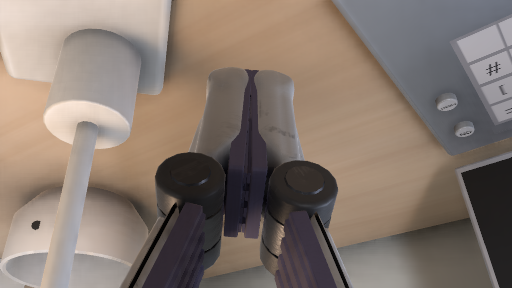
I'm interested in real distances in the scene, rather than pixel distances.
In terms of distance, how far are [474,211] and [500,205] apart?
1.7 cm

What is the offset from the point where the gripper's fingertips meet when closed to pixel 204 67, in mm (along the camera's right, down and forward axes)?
(-27, -40, 140)

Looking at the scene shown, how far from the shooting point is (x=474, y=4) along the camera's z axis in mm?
226

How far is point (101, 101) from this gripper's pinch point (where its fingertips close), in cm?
10.3

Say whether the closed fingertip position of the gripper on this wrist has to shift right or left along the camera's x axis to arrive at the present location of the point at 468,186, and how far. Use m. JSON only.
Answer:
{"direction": "right", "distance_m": 0.152}

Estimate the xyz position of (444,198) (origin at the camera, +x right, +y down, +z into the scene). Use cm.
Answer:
(16.9, 4.9, 42.8)

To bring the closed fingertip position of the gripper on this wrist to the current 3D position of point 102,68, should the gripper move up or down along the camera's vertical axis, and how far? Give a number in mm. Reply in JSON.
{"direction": "up", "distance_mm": 31}

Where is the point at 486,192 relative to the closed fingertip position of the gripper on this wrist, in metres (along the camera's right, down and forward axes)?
(0.161, 0.037, 0.191)

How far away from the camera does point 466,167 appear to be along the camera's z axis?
0.339 m

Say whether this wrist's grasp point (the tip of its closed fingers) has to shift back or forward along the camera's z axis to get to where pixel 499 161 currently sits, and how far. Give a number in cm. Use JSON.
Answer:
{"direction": "forward", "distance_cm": 19.1}

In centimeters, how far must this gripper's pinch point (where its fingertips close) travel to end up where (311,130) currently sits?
20.1

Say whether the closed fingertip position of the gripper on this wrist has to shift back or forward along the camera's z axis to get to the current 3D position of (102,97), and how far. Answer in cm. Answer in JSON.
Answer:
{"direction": "forward", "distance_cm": 7.8}

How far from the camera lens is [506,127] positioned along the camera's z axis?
12.35 inches

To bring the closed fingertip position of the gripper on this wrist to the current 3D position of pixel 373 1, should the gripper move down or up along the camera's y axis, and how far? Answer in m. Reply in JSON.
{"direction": "up", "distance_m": 0.063}

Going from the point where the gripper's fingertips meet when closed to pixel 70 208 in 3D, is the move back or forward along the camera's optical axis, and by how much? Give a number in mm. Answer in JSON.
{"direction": "forward", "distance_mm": 62}

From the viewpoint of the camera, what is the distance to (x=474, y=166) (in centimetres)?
33.6

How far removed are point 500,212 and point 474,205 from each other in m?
0.017

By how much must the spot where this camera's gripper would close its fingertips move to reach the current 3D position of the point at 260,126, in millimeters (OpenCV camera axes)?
(4, 0, -19)

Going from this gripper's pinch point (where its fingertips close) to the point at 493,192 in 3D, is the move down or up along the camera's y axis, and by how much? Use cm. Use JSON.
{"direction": "down", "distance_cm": 3.7}

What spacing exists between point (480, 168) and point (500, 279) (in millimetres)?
75
